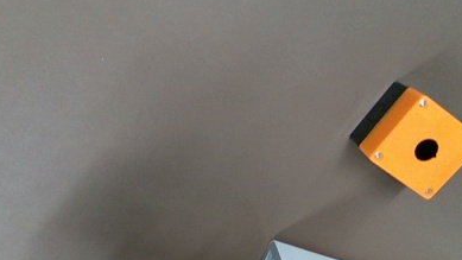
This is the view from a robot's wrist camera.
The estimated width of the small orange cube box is ten centimetres.
